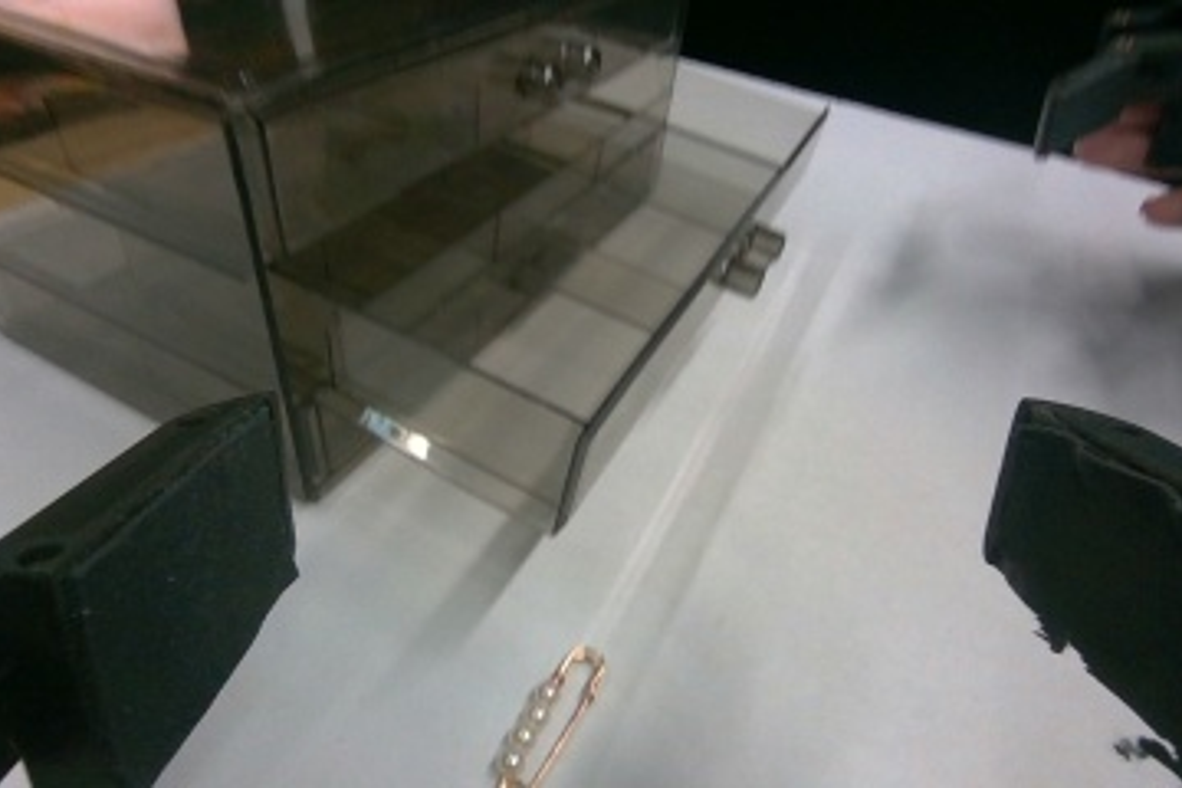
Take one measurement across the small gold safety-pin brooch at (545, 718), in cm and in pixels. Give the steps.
Actual span ≈ 1.1 cm
Edge pixels: (527, 707), (572, 734)
Span in pixels = √((572 − 527)² + (734 − 707)²) = 52 px
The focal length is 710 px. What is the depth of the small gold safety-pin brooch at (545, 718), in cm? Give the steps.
Distance = focal length × actual span ÷ span in pixels = 710 × 1.1 ÷ 52 = 15.0 cm
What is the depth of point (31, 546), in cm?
5.7
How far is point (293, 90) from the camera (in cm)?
13.4
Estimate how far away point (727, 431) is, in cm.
22.8
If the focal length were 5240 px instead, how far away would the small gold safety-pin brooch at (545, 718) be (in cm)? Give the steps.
Distance = focal length × actual span ÷ span in pixels = 5240 × 1.1 ÷ 52 = 110.8 cm
